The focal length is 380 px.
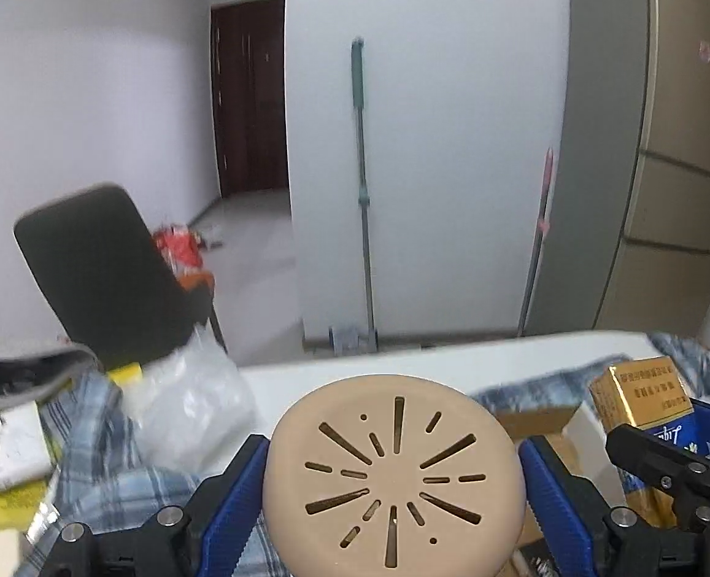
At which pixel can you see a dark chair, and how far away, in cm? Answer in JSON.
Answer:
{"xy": [109, 274], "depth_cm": 71.5}

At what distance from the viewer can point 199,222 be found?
3253 mm

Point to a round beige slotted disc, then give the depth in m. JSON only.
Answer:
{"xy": [390, 488], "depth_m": 0.090}

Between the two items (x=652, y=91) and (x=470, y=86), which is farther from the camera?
(x=470, y=86)

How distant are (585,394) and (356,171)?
105.9cm

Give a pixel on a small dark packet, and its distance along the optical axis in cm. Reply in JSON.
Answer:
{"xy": [541, 571], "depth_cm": 16.6}

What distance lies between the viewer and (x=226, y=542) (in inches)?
2.75

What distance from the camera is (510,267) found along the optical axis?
1.383 meters

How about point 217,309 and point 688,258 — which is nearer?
point 688,258

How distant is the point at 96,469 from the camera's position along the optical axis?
0.783ft

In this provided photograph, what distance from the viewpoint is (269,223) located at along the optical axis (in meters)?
3.080

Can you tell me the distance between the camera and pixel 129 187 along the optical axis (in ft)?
7.016

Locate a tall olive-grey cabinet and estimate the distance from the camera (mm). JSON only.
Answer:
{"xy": [672, 139], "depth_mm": 658}

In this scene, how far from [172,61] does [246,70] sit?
948mm

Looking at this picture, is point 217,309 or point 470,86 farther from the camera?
point 217,309

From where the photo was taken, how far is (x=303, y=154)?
3.951 ft

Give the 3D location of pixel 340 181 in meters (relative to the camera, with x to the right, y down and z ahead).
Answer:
(-0.053, -0.364, 1.248)

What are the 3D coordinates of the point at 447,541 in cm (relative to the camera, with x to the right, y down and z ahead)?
(2.1, 6.1, 7.5)

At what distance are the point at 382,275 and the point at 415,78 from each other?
28.51 inches

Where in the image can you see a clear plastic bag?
(189,403)

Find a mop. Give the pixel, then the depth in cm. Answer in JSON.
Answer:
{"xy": [363, 194], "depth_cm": 124.4}

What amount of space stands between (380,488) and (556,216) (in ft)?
4.564

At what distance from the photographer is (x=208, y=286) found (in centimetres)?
112.5
